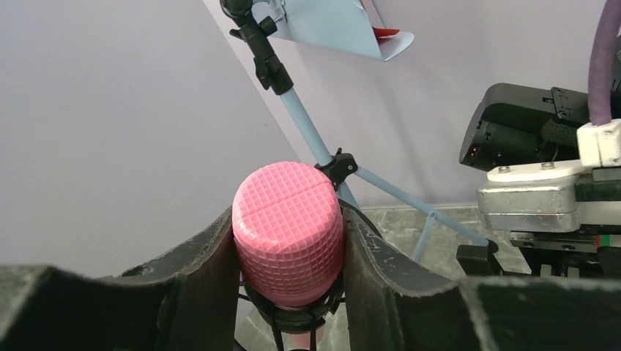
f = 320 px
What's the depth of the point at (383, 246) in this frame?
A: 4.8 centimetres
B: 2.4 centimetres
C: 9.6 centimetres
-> C
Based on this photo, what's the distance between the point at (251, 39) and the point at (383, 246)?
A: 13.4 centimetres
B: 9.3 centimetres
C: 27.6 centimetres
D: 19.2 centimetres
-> C
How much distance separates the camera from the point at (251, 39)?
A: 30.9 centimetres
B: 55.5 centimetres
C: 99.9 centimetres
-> A
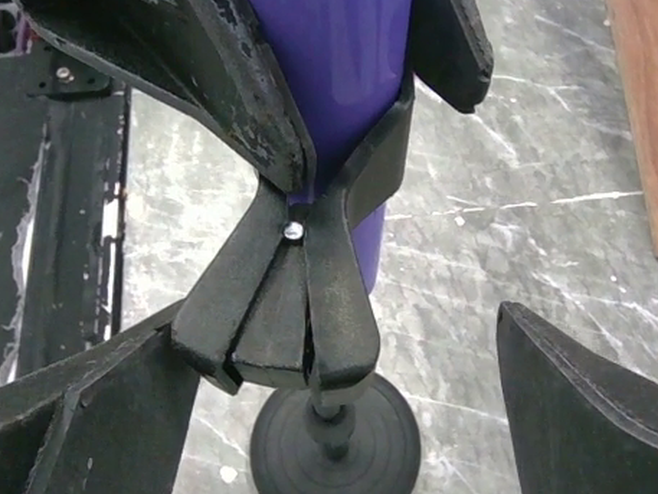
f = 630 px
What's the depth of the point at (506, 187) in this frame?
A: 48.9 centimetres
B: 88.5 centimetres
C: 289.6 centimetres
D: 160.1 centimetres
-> A
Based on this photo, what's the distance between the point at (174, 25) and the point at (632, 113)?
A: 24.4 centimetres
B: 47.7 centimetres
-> B
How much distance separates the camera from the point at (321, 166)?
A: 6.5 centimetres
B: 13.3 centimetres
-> B
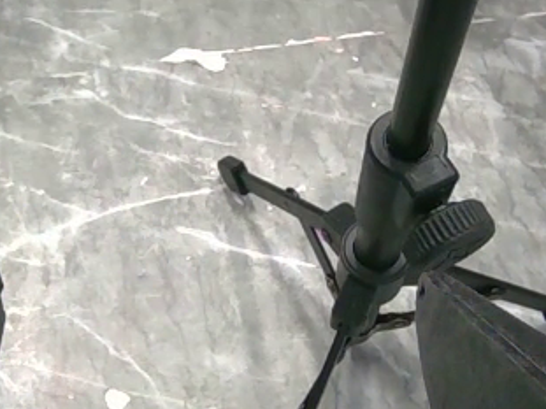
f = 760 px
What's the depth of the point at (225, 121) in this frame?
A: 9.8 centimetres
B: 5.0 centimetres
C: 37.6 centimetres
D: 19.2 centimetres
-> C
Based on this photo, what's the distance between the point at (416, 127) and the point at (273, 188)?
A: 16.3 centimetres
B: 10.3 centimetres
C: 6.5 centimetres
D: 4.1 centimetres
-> A
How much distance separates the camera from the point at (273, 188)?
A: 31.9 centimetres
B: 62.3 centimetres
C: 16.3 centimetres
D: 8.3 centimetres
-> A
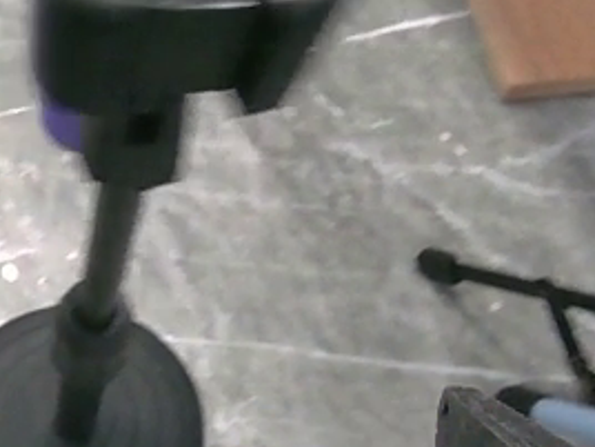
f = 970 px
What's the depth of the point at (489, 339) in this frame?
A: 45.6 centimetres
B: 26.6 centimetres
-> A
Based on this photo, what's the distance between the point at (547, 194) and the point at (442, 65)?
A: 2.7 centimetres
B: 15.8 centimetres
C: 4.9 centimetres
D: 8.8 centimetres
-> D
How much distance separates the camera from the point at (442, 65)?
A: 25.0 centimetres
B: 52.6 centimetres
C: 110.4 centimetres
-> B
